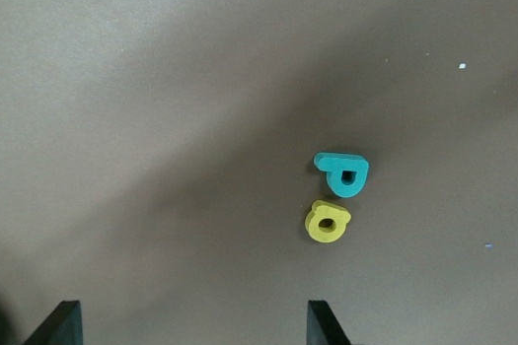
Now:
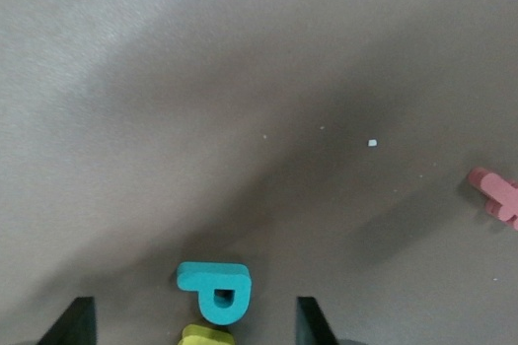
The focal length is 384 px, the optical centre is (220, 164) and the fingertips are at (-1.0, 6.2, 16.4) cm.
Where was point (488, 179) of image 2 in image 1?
out of view
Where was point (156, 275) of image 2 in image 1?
[298, 161]
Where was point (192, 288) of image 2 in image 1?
[327, 169]
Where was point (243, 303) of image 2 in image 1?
[361, 181]
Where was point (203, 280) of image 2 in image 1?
[335, 164]
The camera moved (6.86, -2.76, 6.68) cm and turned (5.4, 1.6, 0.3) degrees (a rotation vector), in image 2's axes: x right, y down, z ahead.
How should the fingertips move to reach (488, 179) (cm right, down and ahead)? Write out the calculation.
Match in image 1: out of view, so can't triangulate
Depth by eye ≈ 15.9 cm
Right of the camera ≈ 11.3 cm
Down from the camera ≈ 0.7 cm
Offset = (right, down, depth) - fingertips = (11.3, 0.7, 15.9) - (-1.0, 6.2, 16.4) = (12.3, -5.5, -0.5) cm
Between the fingers? no
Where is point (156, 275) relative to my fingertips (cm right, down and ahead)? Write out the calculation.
Match in image 1: (298, 161)
Lens distortion: small
Without the rotation = (298, 161) rotated by (-5.4, -1.6, -0.3) degrees = (287, 197)
Disparity in x = 287 - 156 = 131 px
Pixels from centre = 287 - 220 = 67 px
Depth = (focal length · move right - pixels from centre · move ahead) / disparity = (384 · 6.86 - 67 · 6.68) / 131 = (2634.24 - 447.56) / 131 = 2186.68 / 131 = 16.7 cm
Right of the camera = (x - centre x) · depth / focal length = (156 - 220) · 16.7 / 384 = -2.8 cm
Down from the camera = (y - centre y) · depth / focal length = (275 - 164) · 16.7 / 384 = 4.8 cm
Offset = (right, down, depth) - fingertips = (-2.8, 4.8, 16.7) - (-1.0, 6.2, 16.4) = (-1.8, -1.4, 0.3) cm
Between the fingers? maybe
